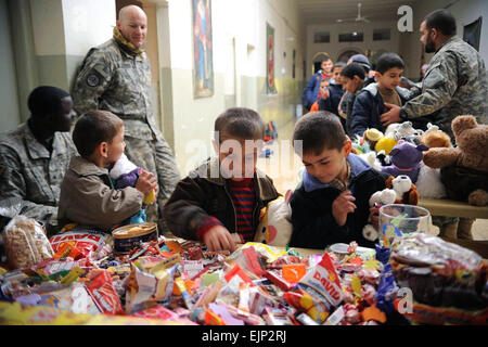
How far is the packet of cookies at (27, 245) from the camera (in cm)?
107.7
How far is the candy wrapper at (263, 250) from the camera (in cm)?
114.3
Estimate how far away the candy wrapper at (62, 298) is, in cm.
82.7
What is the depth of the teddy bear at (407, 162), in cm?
209.6
